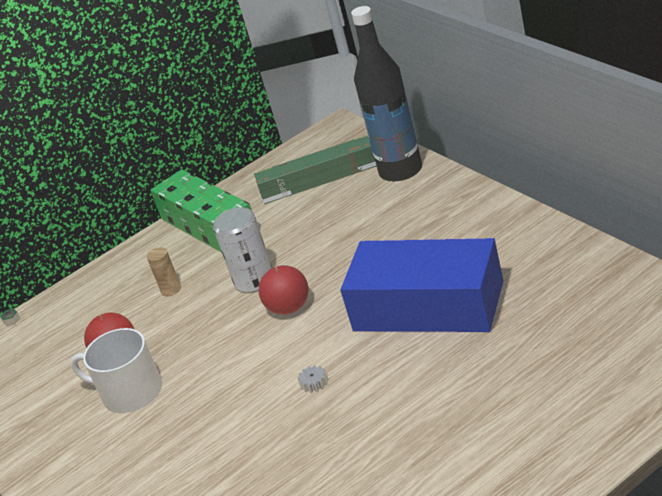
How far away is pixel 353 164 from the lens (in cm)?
225.8

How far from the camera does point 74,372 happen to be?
6.414 feet

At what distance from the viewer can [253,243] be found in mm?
2026

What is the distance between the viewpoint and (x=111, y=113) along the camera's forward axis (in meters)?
2.514

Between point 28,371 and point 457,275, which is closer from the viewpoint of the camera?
point 457,275

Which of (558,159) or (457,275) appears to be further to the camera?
(558,159)

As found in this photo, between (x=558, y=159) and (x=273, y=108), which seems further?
(x=273, y=108)

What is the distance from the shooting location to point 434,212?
212.6 cm

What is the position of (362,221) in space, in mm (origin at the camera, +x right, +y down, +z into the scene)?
(50, -42, 2154)

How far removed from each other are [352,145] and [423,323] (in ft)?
1.554

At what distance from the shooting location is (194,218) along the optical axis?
218.3cm

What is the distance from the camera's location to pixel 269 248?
215.7 centimetres

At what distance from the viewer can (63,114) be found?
2454mm

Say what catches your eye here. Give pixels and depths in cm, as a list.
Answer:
- can (242, 248): 202.0 cm
- nut (10, 317): 215.3 cm

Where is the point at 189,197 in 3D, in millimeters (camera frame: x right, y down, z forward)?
(-235, -84, 2215)

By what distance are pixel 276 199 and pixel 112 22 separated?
48.8 cm

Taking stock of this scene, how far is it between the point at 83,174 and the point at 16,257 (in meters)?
0.200

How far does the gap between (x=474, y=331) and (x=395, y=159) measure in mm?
424
